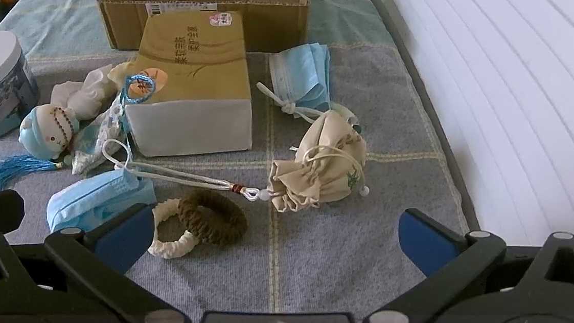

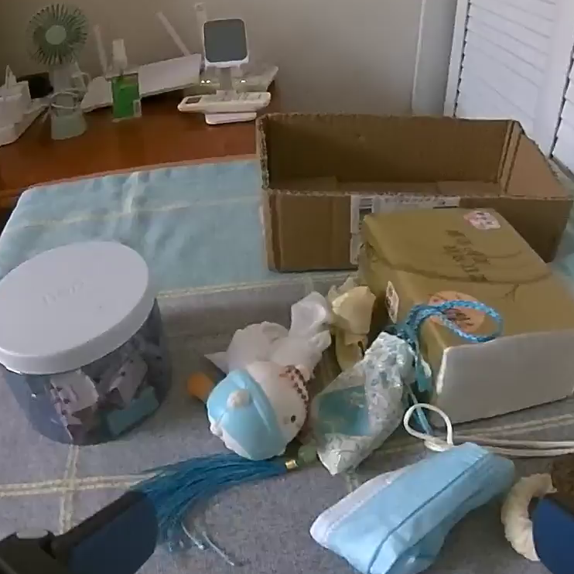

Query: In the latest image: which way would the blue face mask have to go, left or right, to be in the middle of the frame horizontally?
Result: left
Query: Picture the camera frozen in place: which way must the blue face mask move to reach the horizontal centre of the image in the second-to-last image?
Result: right
